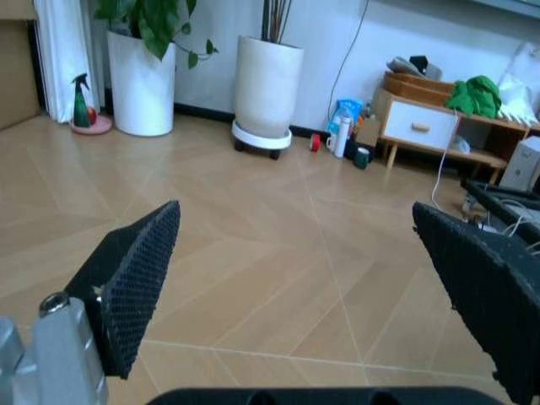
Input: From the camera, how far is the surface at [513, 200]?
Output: ~149.3 cm
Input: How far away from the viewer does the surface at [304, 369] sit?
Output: ~70.3 cm
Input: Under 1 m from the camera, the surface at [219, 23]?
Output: no
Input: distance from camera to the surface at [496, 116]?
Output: ~187.8 cm
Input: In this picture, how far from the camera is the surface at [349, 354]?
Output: ~76.1 cm
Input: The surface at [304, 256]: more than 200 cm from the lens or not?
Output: no
